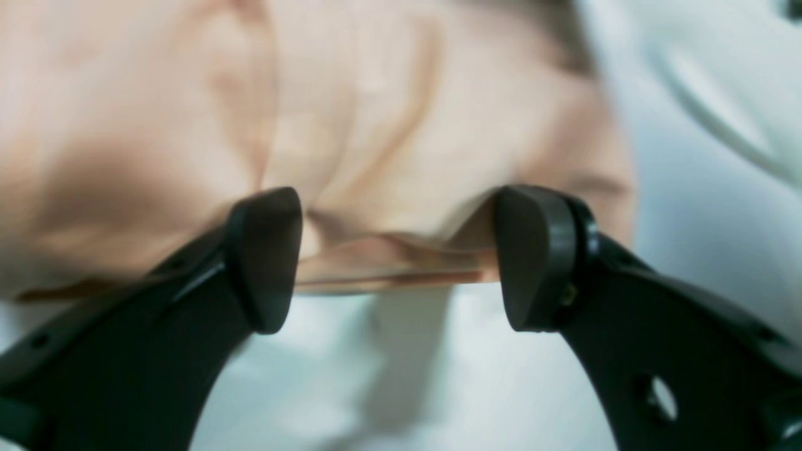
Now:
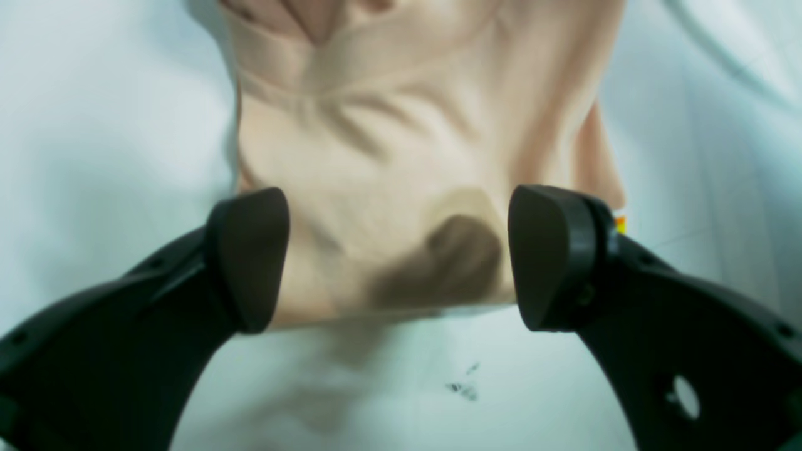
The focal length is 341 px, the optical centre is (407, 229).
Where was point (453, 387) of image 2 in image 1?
out of view
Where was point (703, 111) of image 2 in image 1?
hidden
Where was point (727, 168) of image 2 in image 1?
hidden
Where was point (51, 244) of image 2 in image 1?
out of view
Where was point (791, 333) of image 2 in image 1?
on the gripper
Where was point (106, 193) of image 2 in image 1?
out of view
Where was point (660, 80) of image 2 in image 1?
hidden
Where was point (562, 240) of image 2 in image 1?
on the gripper
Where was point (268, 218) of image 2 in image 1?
on the gripper
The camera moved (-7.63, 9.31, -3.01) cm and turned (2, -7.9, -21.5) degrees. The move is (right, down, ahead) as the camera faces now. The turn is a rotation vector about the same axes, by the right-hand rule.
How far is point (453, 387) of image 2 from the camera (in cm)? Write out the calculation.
In image 1: out of view, so can't triangulate
Depth by eye ≈ 15.4 cm
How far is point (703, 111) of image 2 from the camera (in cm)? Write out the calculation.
In image 1: hidden, so can't triangulate
Depth by eye ≈ 16.2 cm
